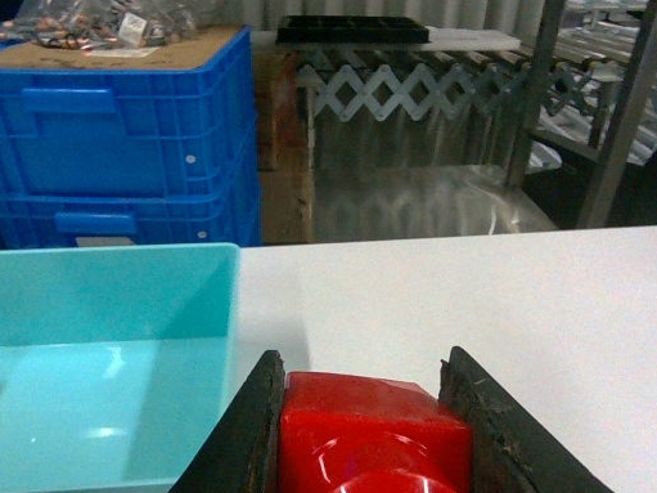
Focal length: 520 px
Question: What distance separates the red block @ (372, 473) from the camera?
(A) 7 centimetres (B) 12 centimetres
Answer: A

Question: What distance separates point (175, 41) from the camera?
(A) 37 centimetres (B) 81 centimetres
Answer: B

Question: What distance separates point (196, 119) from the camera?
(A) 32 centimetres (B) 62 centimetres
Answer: B

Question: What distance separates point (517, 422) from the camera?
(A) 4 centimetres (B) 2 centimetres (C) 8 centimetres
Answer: C

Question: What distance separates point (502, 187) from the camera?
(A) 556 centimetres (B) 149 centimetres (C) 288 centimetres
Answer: B

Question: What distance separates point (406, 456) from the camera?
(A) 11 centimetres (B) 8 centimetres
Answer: B

